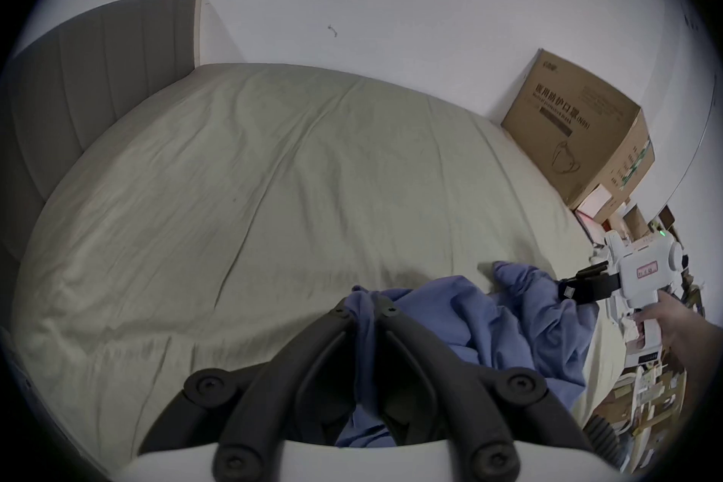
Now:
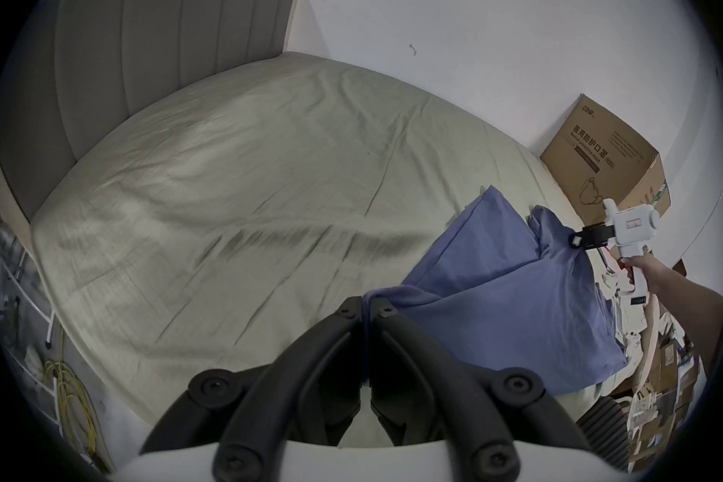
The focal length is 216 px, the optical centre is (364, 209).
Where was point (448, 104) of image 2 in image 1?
[381, 85]
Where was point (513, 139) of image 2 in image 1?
[467, 110]
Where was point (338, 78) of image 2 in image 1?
[238, 88]
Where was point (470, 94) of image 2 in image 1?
[408, 68]
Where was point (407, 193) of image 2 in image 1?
[276, 254]
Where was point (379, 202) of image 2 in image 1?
[233, 282]
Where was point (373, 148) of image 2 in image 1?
[243, 187]
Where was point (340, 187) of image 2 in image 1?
[189, 269]
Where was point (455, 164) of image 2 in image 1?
[370, 173]
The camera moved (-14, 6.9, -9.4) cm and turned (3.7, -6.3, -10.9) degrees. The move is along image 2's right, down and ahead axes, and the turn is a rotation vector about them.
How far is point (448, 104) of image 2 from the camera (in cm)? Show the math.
Match in image 1: (381, 85)
Lens distortion: too large to triangulate
Estimated depth ≈ 84.1 cm
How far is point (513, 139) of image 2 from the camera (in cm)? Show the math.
Match in image 1: (467, 110)
Lens distortion: too large to triangulate
Estimated depth ≈ 93.4 cm
